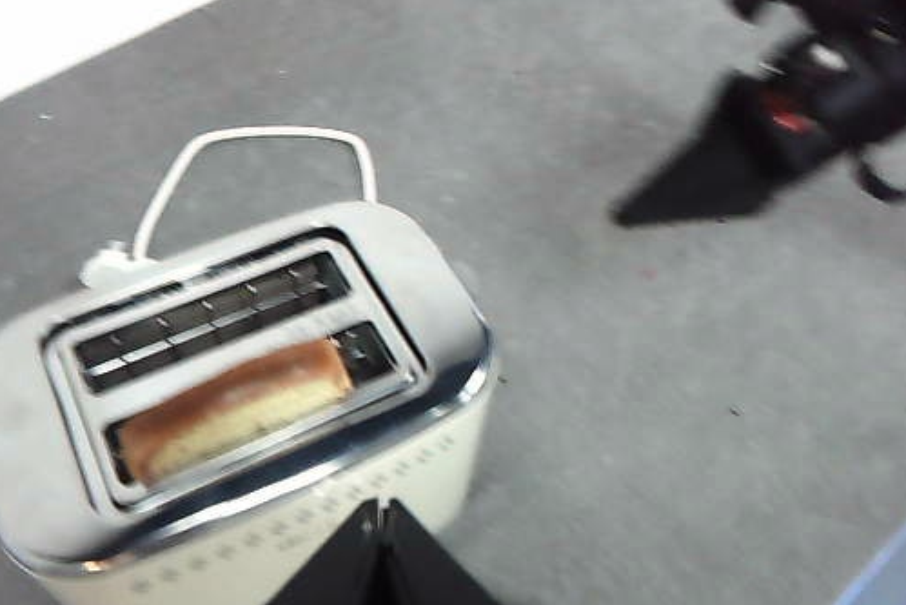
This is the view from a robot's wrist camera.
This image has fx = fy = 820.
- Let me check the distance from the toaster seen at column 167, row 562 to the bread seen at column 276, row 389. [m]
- Roughly 0.090 m in a straight line.
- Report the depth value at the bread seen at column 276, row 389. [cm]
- I'd estimate 38.1 cm.
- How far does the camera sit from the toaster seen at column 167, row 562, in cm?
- It's roughly 36.6 cm from the lens.
